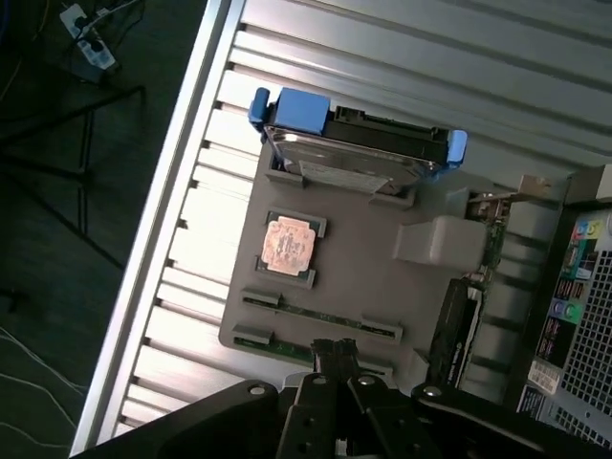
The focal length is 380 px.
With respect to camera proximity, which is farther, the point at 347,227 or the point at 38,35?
the point at 38,35

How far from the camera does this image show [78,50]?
3.892 feet

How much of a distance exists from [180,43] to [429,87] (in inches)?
43.24

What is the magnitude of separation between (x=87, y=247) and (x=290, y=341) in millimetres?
1098

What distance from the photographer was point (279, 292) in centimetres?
34.8

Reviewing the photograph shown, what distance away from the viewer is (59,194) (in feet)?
3.930

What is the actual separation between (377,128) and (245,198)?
188 millimetres

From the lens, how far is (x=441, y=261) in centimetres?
21.0

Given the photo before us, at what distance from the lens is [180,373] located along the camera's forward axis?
361mm

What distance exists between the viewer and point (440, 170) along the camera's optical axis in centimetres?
21.3

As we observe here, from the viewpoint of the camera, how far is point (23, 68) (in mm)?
1225

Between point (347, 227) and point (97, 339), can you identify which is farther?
point (97, 339)

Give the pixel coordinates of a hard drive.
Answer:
(354, 153)

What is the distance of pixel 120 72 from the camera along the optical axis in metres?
1.203

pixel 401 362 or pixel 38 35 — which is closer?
pixel 401 362

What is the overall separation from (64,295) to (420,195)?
1260 mm

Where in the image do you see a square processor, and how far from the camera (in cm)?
(289, 248), 33.6 cm

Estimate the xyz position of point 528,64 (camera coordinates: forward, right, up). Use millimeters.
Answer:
(349, 210, 159)

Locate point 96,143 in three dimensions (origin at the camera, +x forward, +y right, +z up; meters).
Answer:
(1.203, -0.672, 0.291)
